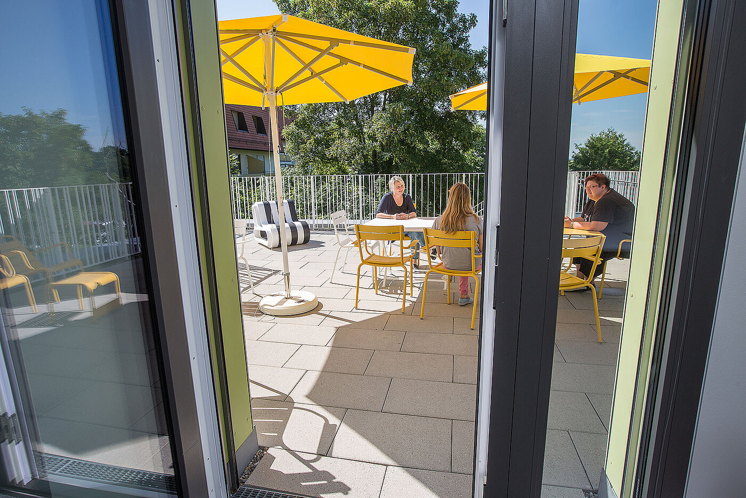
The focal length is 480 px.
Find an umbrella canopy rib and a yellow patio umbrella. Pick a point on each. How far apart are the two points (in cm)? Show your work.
Umbrella canopy rib: pixel (348, 41), depth ~ 410.9 cm
Yellow patio umbrella: pixel (303, 79), depth ~ 493.9 cm
Difference in the image plane ~ 50.9 cm
Depth difference = 493.9 - 410.9 = 83.0 cm
Total distance = sqrt(difference in the image plane**2 + depth difference**2) = sqrt(50.9**2 + 83.0**2) = 97.4 cm
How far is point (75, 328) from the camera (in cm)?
197.3
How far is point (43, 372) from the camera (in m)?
1.90
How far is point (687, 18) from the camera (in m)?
1.88
